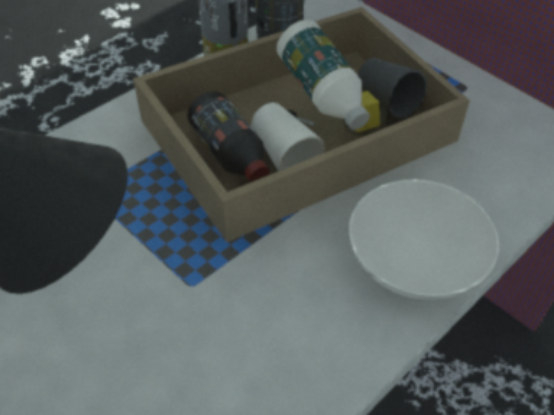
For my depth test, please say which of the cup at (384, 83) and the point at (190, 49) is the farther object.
the point at (190, 49)

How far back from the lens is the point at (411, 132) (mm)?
around 886 millimetres

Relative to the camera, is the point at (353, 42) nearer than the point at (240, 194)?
no

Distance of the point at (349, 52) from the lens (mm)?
around 1096 millimetres

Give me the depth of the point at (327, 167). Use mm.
around 839 millimetres

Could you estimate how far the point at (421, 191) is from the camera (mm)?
around 845 millimetres

